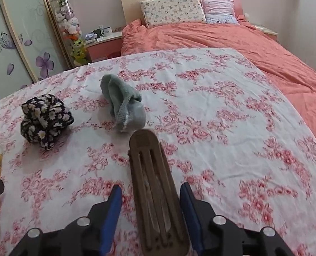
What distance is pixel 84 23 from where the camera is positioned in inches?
68.52

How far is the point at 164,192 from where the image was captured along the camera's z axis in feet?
0.370

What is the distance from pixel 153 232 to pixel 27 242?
76 mm

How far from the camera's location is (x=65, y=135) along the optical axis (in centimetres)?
18.9

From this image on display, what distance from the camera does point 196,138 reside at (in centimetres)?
16.4

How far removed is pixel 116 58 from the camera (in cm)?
34.0

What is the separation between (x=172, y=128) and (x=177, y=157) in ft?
0.117

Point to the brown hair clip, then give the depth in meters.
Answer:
(157,203), 0.108 meters

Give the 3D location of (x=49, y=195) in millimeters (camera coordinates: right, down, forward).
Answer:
(-106, 62, 132)

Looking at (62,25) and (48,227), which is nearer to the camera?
(48,227)

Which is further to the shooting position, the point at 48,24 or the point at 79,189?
the point at 48,24

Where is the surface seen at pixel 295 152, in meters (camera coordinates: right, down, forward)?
(0.146, 0.021, 0.137)

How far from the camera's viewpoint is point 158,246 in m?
0.089

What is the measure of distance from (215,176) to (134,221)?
0.075 m

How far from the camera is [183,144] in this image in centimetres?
16.0

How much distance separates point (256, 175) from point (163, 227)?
91mm

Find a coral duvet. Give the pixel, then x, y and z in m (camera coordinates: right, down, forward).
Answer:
[250,47], at (0.721, -0.652, 1.094)

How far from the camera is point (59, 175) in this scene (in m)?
0.147

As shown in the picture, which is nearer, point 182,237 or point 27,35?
point 182,237
